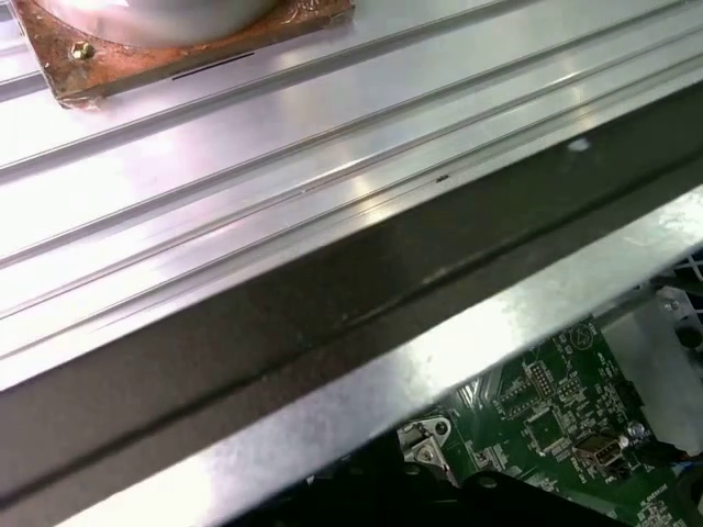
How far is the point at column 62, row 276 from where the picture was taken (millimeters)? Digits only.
192
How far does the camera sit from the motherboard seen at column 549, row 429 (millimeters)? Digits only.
201
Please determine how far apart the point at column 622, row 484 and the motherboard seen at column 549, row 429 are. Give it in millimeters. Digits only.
45
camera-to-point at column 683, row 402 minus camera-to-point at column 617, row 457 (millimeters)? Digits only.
35
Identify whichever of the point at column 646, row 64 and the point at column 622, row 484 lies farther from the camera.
point at column 646, row 64
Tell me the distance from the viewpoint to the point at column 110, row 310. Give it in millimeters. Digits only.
193
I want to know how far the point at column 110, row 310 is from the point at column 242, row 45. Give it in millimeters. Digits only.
145
